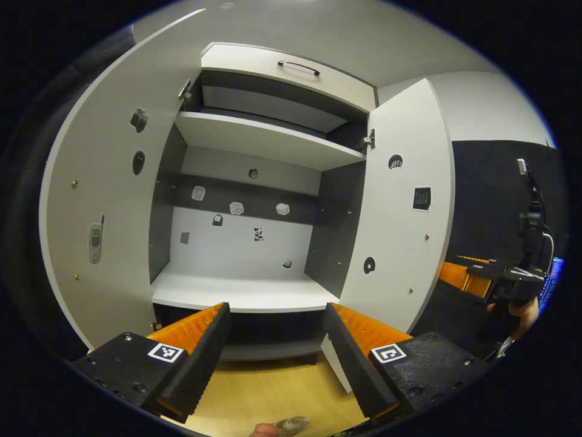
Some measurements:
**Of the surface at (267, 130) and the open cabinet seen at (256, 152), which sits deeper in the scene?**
the open cabinet seen at (256, 152)

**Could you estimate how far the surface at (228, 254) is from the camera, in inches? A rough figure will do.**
24 in

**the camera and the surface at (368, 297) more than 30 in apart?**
no

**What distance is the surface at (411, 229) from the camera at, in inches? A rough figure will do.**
12 in

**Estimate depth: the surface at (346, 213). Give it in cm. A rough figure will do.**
52 cm

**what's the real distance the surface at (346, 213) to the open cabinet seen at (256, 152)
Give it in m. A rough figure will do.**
0.34 m

